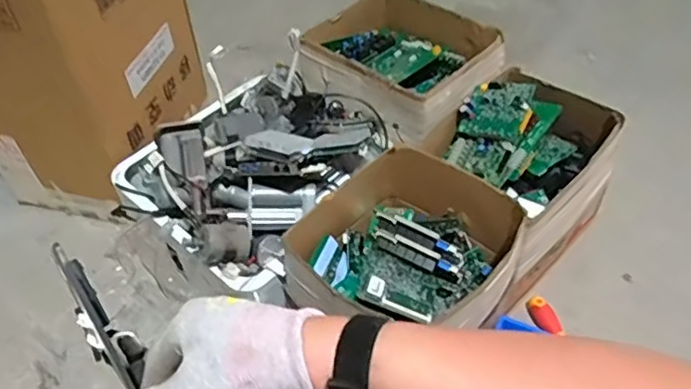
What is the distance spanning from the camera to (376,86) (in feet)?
3.361

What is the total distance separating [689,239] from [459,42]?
554 millimetres

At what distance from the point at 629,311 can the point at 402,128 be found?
506 millimetres

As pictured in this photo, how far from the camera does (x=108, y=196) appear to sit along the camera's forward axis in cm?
116.3

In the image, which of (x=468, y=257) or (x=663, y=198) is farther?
(x=663, y=198)

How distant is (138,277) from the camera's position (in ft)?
3.778

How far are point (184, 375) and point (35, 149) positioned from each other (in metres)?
0.902

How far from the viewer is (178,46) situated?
4.042 feet

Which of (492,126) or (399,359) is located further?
(492,126)

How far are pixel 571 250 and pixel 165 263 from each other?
72.8 centimetres

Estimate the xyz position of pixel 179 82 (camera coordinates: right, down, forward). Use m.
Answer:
(-0.343, -0.231, 1.243)

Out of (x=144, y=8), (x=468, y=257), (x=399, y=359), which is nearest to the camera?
(x=399, y=359)

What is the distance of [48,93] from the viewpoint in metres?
0.985

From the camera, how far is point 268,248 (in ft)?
3.063

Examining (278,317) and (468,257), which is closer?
(278,317)

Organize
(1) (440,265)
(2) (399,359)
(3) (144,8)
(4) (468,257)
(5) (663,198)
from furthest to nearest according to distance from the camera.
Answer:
(5) (663,198)
(3) (144,8)
(4) (468,257)
(1) (440,265)
(2) (399,359)

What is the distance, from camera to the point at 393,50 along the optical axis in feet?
3.856

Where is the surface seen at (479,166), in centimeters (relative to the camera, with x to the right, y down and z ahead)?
(21.9, -4.5, 100.8)

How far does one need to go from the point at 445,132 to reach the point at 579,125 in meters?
0.232

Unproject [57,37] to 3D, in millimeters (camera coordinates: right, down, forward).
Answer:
(-434, -236, 901)

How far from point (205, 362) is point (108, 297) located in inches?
33.59

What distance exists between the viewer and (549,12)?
67.36 inches

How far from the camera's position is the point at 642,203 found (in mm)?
1178
